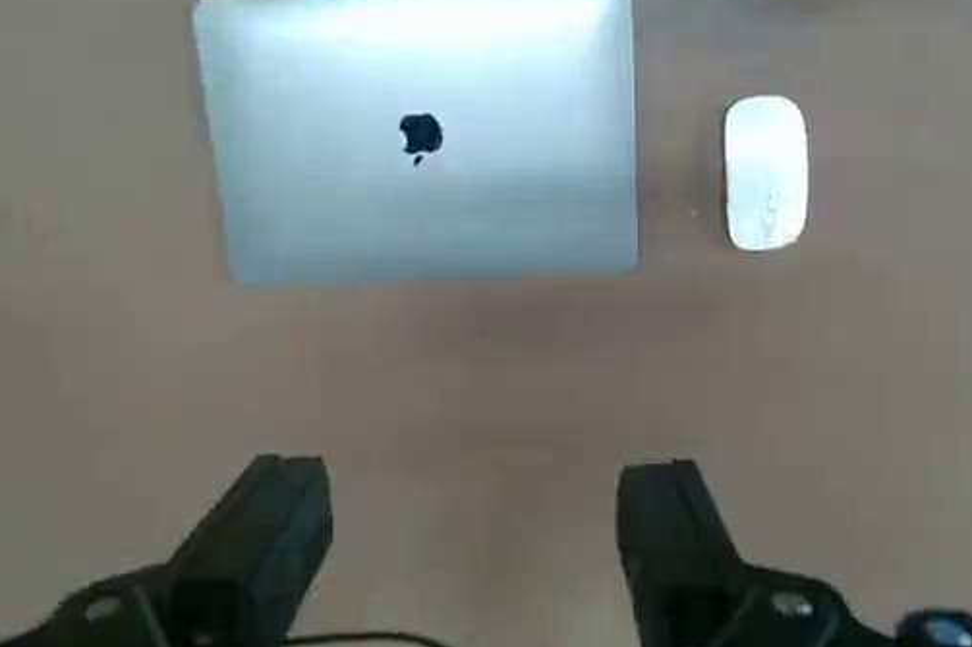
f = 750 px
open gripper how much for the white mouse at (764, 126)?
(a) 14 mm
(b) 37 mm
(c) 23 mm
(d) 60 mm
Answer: (d)
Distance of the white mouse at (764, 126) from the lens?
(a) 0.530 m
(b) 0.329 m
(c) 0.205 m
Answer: (a)
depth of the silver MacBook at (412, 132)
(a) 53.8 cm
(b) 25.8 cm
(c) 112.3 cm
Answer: (a)
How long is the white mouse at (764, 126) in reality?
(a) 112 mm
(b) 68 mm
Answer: (a)
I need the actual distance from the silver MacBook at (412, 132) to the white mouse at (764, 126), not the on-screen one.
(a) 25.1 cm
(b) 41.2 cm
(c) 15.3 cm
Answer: (a)
